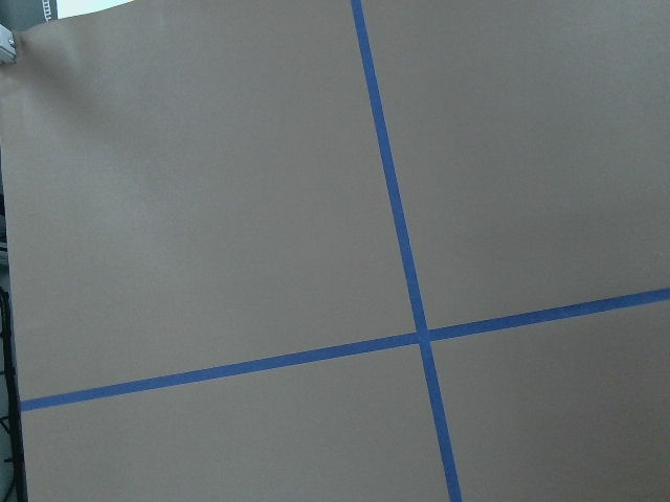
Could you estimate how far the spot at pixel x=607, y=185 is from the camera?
0.417m

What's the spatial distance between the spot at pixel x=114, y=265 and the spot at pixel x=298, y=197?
0.196m

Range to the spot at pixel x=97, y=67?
0.512m

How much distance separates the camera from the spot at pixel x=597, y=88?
0.429m

